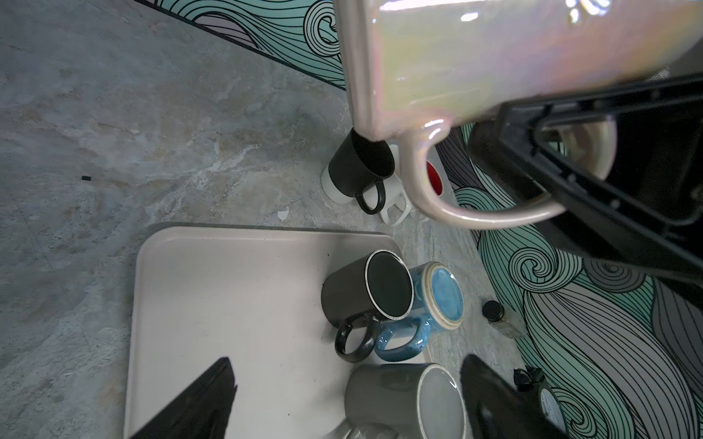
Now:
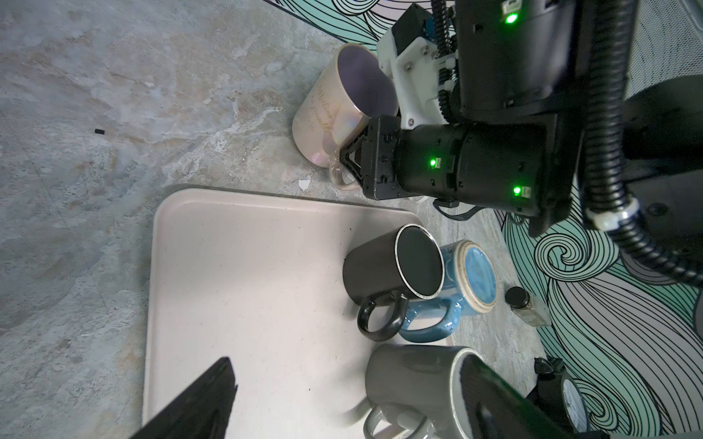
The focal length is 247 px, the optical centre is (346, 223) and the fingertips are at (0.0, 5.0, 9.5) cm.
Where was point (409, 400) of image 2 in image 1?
[385, 419]
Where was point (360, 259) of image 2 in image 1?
[336, 284]
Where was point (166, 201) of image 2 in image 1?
[149, 239]
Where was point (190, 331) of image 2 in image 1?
[171, 363]
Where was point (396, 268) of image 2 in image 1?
[367, 292]
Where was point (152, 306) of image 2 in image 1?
[134, 341]
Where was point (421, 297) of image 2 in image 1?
[390, 318]
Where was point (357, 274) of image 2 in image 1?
[334, 299]
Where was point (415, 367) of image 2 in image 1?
[389, 386]
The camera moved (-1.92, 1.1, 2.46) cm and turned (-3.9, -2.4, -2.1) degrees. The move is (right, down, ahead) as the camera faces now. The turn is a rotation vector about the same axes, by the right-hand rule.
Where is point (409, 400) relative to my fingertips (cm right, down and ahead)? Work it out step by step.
Same point in image 1: (385, 419)
Lens distortion: small
Without the rotation = (385, 419) rotated by (3.9, 2.4, 2.1) degrees = (387, 396)
Parallax in x = 387 - 409 = -22 px
Pixels from centre = 387 - 346 = 41 px
Depth = (focal length * move right - pixels from centre * move ahead) / parallax = (247 * (-1.92) - 41 * 2.46) / (-22) = (-474.24 - 100.86) / (-22) = -575.1 / (-22) = 26.1 cm
Right of the camera ≈ 6.7 cm
Down from the camera ≈ 17.5 cm
Offset = (right, down, depth) - fingertips = (6.7, 17.5, 26.1) - (0.0, 5.0, 9.5) = (6.7, 12.5, 16.6) cm
Between the fingers? no
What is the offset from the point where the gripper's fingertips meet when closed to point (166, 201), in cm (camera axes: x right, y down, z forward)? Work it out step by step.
Same point in image 1: (149, 239)
Lens distortion: small, but non-square pixels can throw off triangulation
Depth ≈ 22.7 cm
Right of the camera = (x - centre x) * depth / focal length = (166 - 346) * 22.7 / 247 = -16.5 cm
Down from the camera = (y - centre y) * depth / focal length = (201 - 223) * 22.7 / 247 = -2.0 cm
Offset = (right, down, depth) - fingertips = (-16.5, -2.0, 22.7) - (0.0, 5.0, 9.5) = (-16.5, -7.0, 13.2) cm
Between the fingers? no
